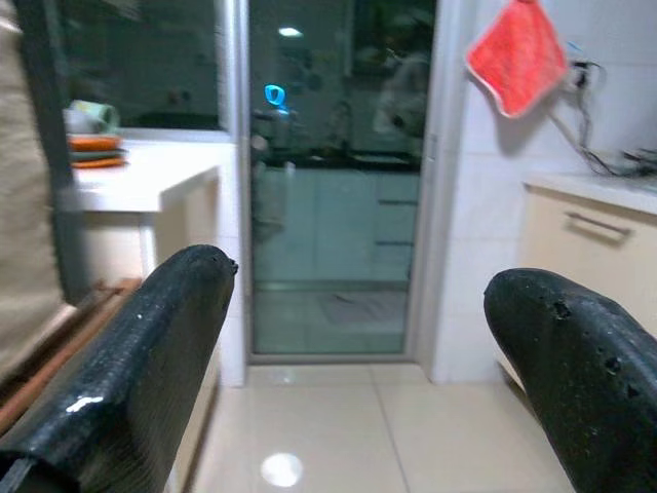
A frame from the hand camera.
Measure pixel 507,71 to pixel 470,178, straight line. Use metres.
about 0.291 m
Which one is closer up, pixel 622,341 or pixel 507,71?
pixel 622,341
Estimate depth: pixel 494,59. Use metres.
about 1.071 m
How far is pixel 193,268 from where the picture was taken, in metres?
about 0.085 m
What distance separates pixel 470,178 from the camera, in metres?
about 1.196 m
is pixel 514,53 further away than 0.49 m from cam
yep
